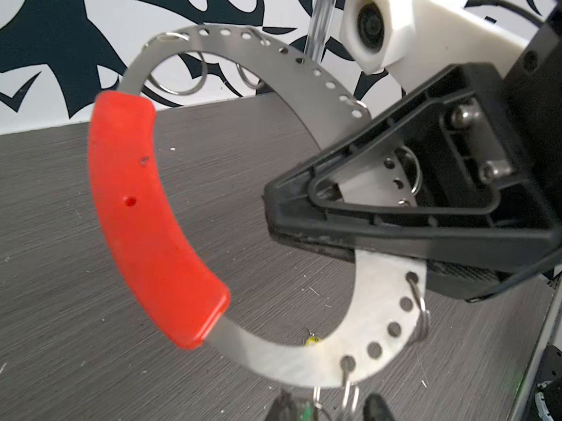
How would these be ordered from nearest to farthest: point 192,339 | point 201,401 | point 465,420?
point 192,339
point 201,401
point 465,420

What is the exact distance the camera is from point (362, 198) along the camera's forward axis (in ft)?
0.351

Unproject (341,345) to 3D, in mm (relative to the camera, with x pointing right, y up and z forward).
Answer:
(16, -33, 82)

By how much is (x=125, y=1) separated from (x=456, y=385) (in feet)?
2.306

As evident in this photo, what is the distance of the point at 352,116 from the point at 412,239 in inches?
2.12

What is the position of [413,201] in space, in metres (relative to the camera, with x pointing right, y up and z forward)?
(0.046, 0.003, 0.107)

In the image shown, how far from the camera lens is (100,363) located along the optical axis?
0.329m

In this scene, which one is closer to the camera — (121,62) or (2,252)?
(2,252)

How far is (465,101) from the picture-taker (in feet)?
0.334

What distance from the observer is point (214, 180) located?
0.549 meters

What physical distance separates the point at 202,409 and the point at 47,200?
318 millimetres

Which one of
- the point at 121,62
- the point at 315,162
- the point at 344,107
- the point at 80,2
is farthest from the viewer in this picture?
the point at 121,62

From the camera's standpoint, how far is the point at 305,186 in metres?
0.102

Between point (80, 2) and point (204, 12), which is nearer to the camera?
point (80, 2)

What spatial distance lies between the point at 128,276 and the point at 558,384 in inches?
18.86

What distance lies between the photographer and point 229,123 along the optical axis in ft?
2.237

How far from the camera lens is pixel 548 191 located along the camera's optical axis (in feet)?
0.268

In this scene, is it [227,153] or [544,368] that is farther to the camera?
[227,153]

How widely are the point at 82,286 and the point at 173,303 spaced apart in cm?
35.4

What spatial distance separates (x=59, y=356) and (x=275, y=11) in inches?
27.29

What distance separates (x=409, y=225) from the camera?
93 millimetres

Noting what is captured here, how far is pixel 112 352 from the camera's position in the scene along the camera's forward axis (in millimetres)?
337

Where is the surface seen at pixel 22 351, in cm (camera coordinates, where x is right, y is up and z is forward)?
(-23.1, -12.2, 32.7)
